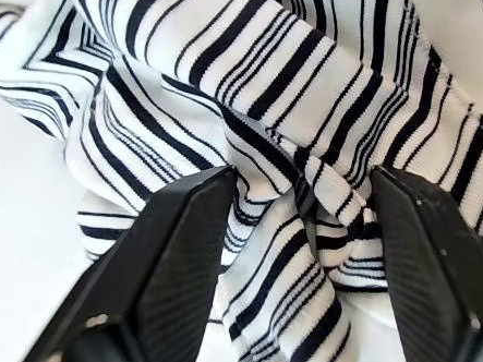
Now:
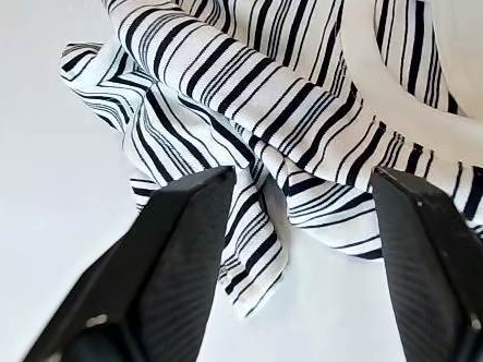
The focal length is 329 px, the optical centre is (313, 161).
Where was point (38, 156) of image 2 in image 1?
out of view
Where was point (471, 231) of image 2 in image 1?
on the gripper
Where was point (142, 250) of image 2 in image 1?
on the gripper
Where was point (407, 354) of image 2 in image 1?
on the gripper
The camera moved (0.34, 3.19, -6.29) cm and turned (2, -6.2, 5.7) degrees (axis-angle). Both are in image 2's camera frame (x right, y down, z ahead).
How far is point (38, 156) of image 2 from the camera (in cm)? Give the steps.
Match in image 1: out of view, so can't triangulate
Depth by eye ≈ 26.0 cm
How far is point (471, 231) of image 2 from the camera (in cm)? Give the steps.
Match in image 1: it moves with the camera, so can't triangulate
Depth by eye ≈ 6.5 cm
